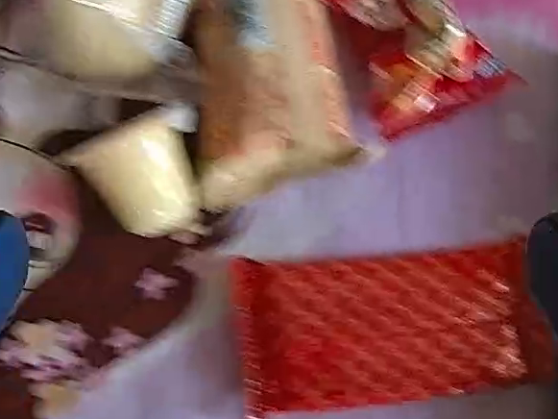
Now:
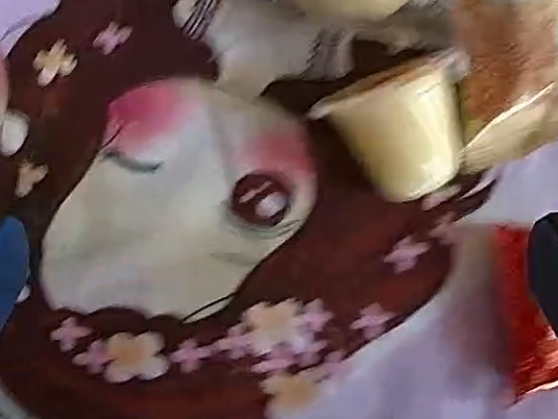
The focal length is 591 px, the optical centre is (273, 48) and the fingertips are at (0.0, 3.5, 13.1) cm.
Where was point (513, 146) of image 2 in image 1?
[255, 185]
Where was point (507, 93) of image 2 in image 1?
[241, 138]
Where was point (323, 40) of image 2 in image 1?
[93, 96]
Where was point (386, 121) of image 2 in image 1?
[120, 169]
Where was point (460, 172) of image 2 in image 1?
[202, 210]
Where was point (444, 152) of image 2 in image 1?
[175, 194]
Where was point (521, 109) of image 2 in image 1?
[255, 151]
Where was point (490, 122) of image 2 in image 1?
[224, 165]
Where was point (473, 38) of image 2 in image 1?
[214, 89]
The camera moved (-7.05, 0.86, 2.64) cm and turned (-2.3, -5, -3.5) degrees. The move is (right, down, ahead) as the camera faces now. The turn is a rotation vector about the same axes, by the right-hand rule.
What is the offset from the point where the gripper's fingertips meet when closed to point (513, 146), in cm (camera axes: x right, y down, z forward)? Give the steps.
Match in image 1: (255, 185)
Lens distortion: too large to triangulate
Depth ≈ 17.9 cm
Right of the camera ≈ 7.8 cm
Down from the camera ≈ 3.2 cm
From the fingertips = (right, down, depth) - fingertips = (7.8, 3.2, 17.9) - (0.0, 3.5, 13.1) = (7.8, -0.3, 4.8) cm
Between the fingers? no
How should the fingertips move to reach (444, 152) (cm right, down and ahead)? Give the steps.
Match in image 1: (175, 194)
Lens distortion: small
Without the rotation = (175, 194) rotated by (2.3, 5, 3.5) degrees = (220, 163)
Disparity in x = 220 - 444 = -224 px
Pixels from centre = 220 - 273 = -53 px
Depth = (focal length × move right - pixels from centre × move ahead) / disparity = (591 × (-7.05) - (-53) × 2.64) / (-224) = (-4166.55 - (-139.92)) / (-224) = -4026.63 / (-224) = 18.0 cm
Right of the camera ≈ 5.4 cm
Down from the camera ≈ 3.3 cm
From the fingertips = (right, down, depth) - fingertips = (5.4, 3.3, 18.0) - (0.0, 3.5, 13.1) = (5.4, -0.2, 4.9) cm
Between the fingers? no
